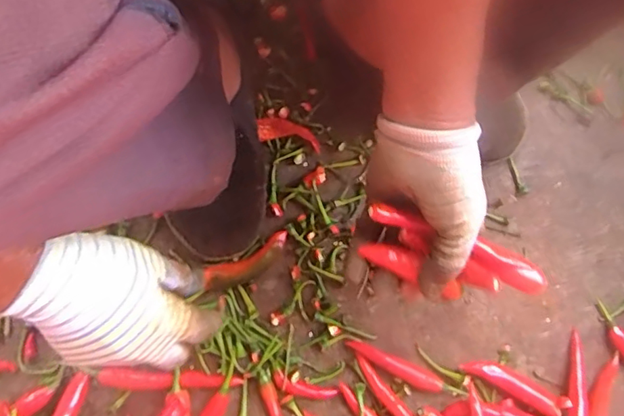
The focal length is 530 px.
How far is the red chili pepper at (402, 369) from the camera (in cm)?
48.6
